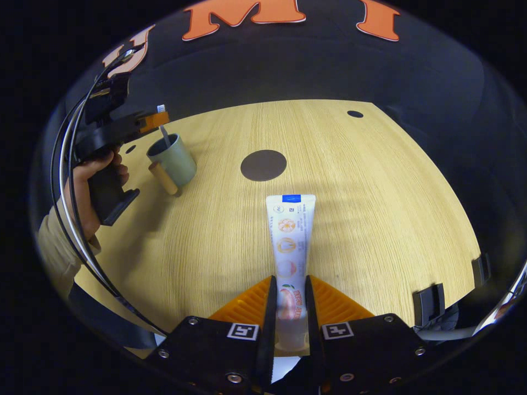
Operator: Scanning the photo from top to bottom, do you reach the toothpaste @ (x=290, y=242) after the cup @ (x=173, y=157)?
Robot: yes
Operator: If the cup @ (x=173, y=157) tows the toothpaste @ (x=290, y=242) behind it, which way is the pair heading in the image, right or left?
Robot: left
Operator: Asked which side of the toothpaste @ (x=290, y=242) the cup @ (x=173, y=157) is on, which answer would be the truth, left or right?
Robot: left
